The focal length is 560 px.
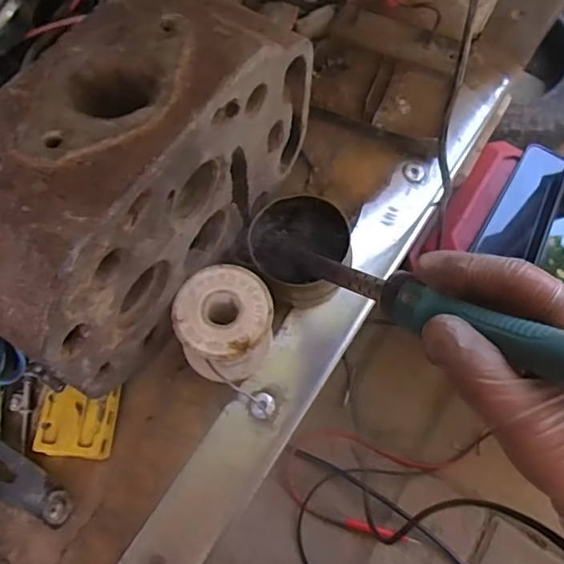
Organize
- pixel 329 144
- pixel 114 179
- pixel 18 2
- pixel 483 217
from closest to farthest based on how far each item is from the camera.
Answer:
pixel 114 179, pixel 18 2, pixel 329 144, pixel 483 217

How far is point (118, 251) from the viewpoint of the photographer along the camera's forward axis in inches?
9.08

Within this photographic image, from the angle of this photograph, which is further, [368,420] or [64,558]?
[368,420]

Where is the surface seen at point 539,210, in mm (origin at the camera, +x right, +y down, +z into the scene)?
(245, -69, 537)

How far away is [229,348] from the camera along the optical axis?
300 millimetres

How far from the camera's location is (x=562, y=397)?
22.1 cm

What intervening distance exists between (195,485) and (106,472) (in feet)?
0.170

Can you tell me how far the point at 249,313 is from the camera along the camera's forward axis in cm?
30.7

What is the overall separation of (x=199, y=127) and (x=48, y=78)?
6.6 cm

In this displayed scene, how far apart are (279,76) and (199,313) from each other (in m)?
0.131

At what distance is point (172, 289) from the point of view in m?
0.306

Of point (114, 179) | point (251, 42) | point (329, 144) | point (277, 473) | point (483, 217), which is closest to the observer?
point (114, 179)

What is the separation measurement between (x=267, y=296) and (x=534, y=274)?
0.457ft

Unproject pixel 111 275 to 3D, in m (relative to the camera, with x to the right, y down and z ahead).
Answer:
(-0.073, -0.003, 0.239)

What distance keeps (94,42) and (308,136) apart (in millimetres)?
195

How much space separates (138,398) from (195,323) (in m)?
0.069

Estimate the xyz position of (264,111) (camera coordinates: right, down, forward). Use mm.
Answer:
(-9, -87, 283)

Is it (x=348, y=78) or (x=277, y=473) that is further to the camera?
(x=277, y=473)

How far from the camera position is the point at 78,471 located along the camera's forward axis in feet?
1.068

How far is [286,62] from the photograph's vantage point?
271mm

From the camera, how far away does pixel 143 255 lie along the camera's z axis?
251 millimetres

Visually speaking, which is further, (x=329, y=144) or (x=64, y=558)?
(x=329, y=144)

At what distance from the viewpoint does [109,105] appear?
25.1 cm
